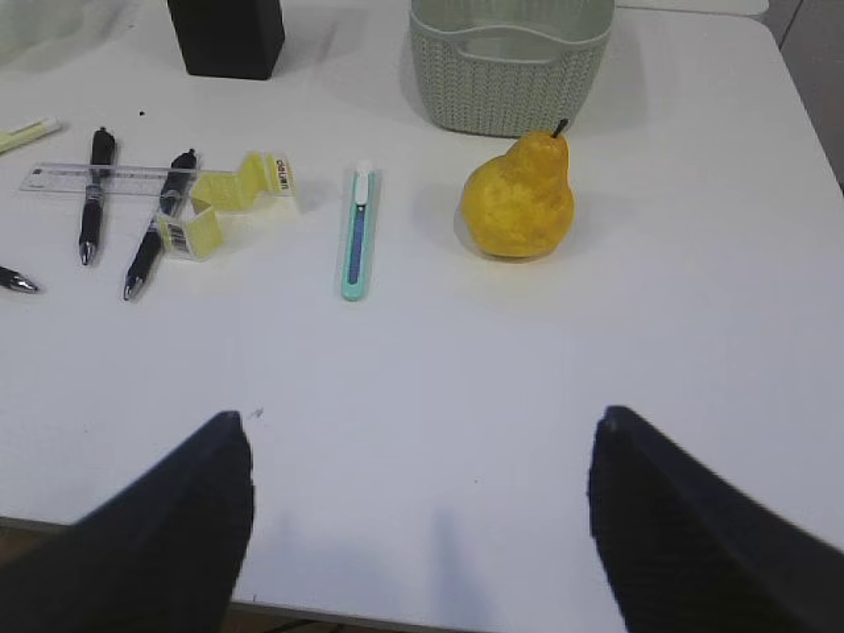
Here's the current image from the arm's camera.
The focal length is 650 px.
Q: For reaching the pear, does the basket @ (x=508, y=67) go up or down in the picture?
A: down
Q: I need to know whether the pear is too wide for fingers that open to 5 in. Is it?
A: No.
